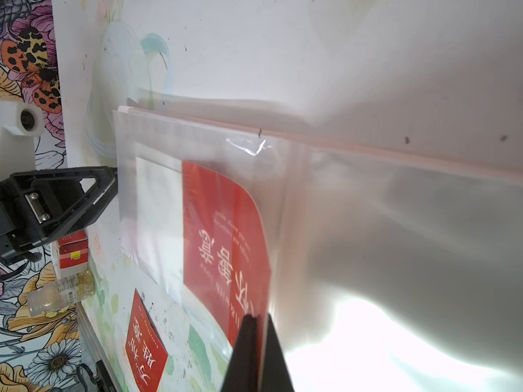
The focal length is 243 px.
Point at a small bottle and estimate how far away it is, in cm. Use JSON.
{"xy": [60, 292], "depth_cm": 44.4}
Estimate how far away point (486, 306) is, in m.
0.082
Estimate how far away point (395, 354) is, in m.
0.102
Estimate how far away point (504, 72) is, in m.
0.075
